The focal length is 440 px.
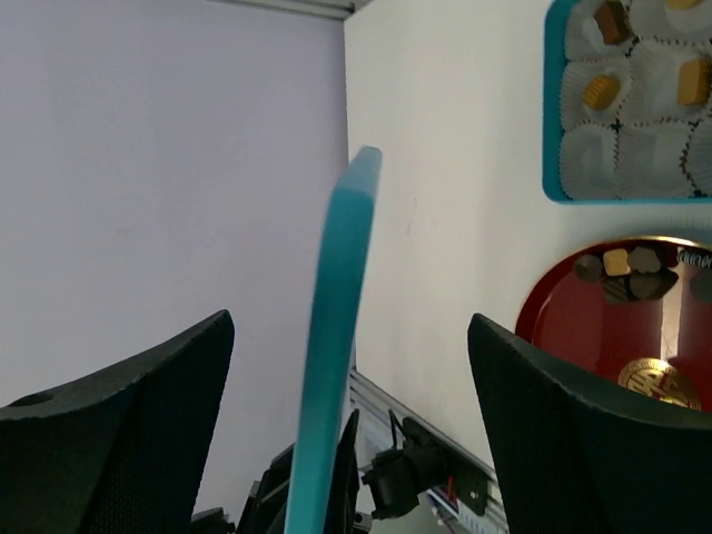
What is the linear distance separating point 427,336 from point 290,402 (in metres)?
0.373

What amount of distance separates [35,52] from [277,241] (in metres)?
0.457

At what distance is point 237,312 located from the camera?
0.821 m

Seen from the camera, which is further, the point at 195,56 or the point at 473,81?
the point at 195,56

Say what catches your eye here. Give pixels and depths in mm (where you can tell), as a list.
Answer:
- box [552, 134]: 411 mm
- lid [345, 278]
- red plate [556, 323]: 479 mm

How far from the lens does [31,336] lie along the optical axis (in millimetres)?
662

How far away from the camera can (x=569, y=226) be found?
453 millimetres

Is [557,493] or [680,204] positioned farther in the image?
[680,204]

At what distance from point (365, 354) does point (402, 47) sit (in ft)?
1.860

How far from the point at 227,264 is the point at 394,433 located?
1.432ft

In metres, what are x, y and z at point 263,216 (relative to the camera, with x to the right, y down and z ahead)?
(-0.177, -0.094, 0.817)

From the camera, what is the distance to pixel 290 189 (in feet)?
2.743

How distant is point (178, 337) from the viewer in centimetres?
11.0

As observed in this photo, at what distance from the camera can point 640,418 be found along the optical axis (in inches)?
2.38

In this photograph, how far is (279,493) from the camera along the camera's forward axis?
25.1cm

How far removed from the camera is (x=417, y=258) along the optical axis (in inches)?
27.30

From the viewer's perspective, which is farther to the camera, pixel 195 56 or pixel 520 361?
pixel 195 56

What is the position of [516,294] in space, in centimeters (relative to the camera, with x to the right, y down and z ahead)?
(19.3, 3.3, 52.7)
